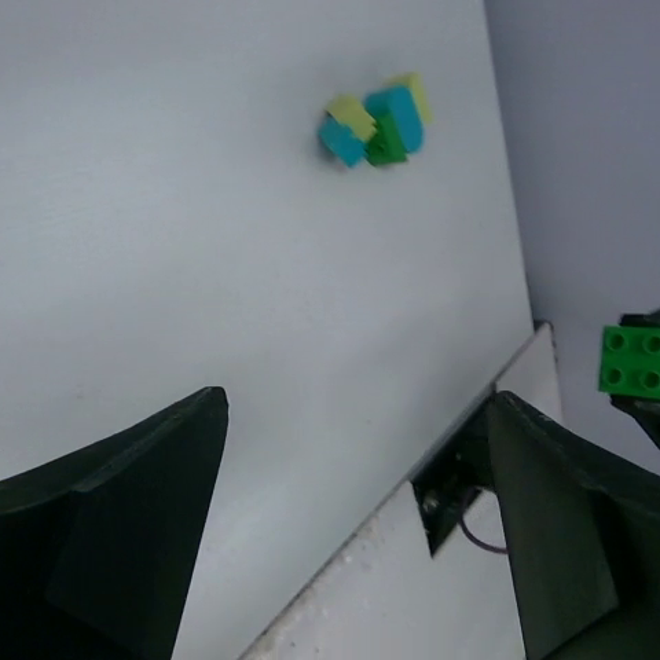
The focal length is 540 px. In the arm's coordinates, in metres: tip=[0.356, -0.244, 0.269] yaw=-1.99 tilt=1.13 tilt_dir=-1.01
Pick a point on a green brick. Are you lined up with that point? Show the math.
Green brick: at (641, 356)
Spot straight below the gripper: (42, 356)
Error right in the image ≈ 0.150 m
Error up in the image ≈ 0.007 m
Image right, in the arm's axes = (cos(yaw), sin(yaw)) = (cos(-1.99), sin(-1.99)) = (-0.407, -0.913)
Image up, in the arm's axes = (-sin(yaw), cos(yaw)) = (0.913, -0.407)
Move = error right × image right + error up × image up = 0.150 × (-0.407, -0.913) + 0.007 × (0.913, -0.407) = (-0.055, -0.140) m
Target = tip + move = (0.356, -0.244) + (-0.055, -0.140) = (0.301, -0.384) m
Length of the move = √((-0.055)² + (-0.140)²) = 0.150 m
Lined up (within 0.02 m)? 0.150 ≥ 0.02, so no
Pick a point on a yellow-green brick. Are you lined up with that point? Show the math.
Yellow-green brick: at (347, 109)
Spot straight below the gripper: (42, 356)
Error right in the image ≈ 0.218 m
Error up in the image ≈ 0.197 m
Image right, in the arm's axes = (cos(yaw), sin(yaw)) = (cos(-1.99), sin(-1.99)) = (-0.407, -0.913)
Image up, in the arm's axes = (-sin(yaw), cos(yaw)) = (0.913, -0.407)
Move = error right × image right + error up × image up = 0.218 × (-0.407, -0.913) + 0.197 × (0.913, -0.407) = (0.091, -0.279) m
Target = tip + move = (0.356, -0.244) + (0.091, -0.279) = (0.447, -0.523) m
Length of the move = √(0.091² + (-0.279)²) = 0.293 m
Lined up (within 0.02 m)? 0.293 ≥ 0.02, so no
